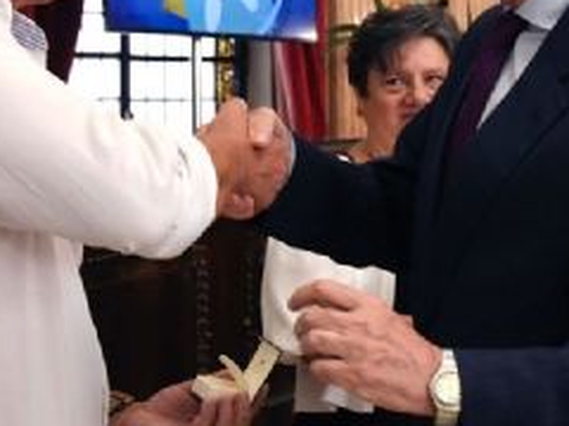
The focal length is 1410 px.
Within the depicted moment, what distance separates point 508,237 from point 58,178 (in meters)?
0.48

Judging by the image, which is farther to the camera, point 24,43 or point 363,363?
point 24,43

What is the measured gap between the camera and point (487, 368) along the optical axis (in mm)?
1360

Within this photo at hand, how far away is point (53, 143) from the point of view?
1366mm

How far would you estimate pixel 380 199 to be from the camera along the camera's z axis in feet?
6.26

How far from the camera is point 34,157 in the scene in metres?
1.37

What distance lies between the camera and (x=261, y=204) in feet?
5.94

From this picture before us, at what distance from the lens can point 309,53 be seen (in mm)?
6091

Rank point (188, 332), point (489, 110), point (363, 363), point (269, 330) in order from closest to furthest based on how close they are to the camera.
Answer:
point (363, 363)
point (489, 110)
point (269, 330)
point (188, 332)

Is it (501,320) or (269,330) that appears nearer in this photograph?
(501,320)

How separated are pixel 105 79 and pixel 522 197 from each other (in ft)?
15.4

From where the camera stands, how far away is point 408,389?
1353 mm

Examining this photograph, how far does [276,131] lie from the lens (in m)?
1.77

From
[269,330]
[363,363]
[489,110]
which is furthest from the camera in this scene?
[269,330]

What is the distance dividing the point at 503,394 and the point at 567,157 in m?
0.27

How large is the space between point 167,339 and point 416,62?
1.40 metres

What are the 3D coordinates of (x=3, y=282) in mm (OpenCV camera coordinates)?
(-294, 72, 1495)

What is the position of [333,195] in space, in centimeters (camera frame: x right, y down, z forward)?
(6, -2, 187)

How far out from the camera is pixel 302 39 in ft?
17.4

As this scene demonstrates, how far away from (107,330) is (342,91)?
9.24ft

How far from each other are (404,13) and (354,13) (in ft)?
11.2

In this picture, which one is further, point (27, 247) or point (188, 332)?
point (188, 332)

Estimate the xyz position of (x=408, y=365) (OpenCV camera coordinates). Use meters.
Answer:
(0.12, 0.15, 1.35)
